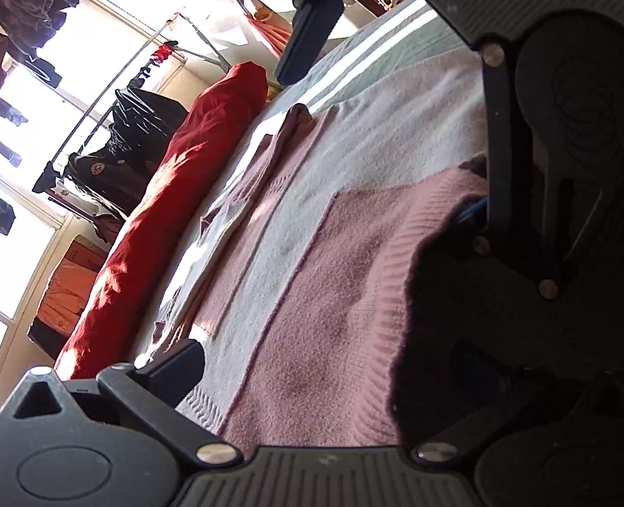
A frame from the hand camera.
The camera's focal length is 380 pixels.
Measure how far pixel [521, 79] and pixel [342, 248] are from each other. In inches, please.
6in
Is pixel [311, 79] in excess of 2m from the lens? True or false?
false
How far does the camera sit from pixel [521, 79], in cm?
9cm
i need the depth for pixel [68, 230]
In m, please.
2.22m
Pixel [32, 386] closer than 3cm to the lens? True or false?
false
